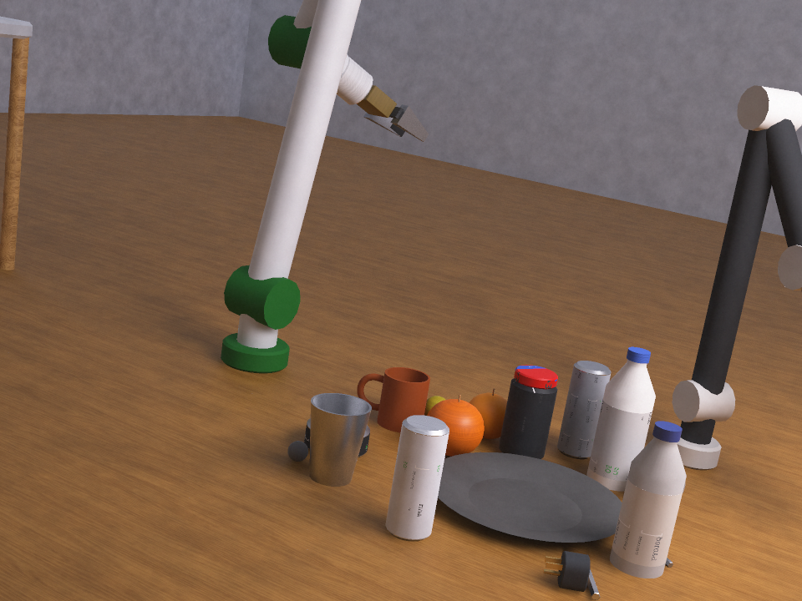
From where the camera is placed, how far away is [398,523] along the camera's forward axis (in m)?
1.166

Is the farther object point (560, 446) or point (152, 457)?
point (560, 446)

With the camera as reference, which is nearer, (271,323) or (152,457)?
(152,457)

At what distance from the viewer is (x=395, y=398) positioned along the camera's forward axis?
1476 millimetres

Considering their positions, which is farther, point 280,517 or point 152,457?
point 152,457

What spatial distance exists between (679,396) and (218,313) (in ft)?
2.773

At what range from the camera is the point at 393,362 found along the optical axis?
70.72 inches

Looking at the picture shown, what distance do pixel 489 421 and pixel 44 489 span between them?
614mm

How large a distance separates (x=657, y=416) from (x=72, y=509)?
993 millimetres

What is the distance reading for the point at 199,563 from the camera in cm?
105.7

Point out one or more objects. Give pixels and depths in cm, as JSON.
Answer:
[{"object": "bottle", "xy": [622, 421], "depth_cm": 138.0}, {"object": "can", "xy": [417, 477], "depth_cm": 114.9}]

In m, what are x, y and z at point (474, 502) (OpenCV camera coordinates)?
(0.090, 0.249, 1.289)

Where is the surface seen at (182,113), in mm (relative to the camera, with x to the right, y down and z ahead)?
(-1057, -903, 5061)

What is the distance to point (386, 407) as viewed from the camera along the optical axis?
1.487 m

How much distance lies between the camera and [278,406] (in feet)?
4.965

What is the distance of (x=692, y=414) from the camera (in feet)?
4.947

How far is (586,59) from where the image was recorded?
14.718 ft

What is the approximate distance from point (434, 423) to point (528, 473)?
0.280m
